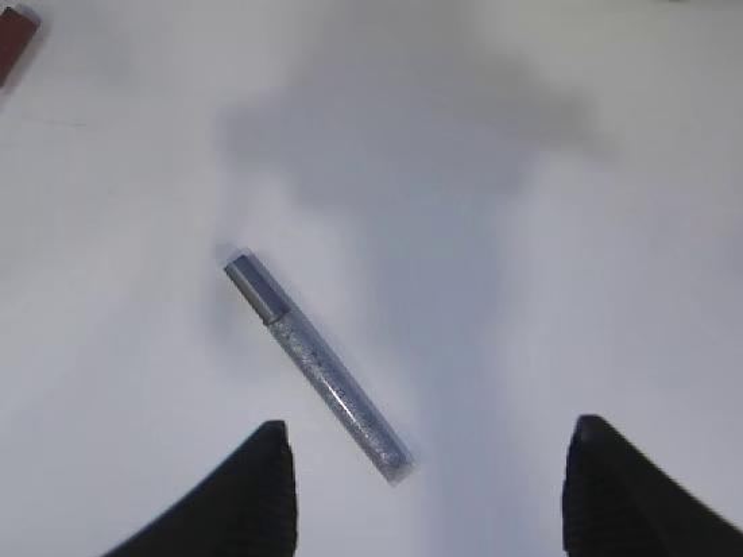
- In the real world, how wide is the silver glitter glue tube?
a) 7.3 cm
b) 14.7 cm
c) 1.8 cm
d) 3.6 cm
- c) 1.8 cm
- The silver glitter glue tube — depth?
a) 52.0 cm
b) 30.4 cm
- b) 30.4 cm
- Please, the length of the silver glitter glue tube?
a) 7.5 cm
b) 13.3 cm
c) 4.3 cm
- b) 13.3 cm
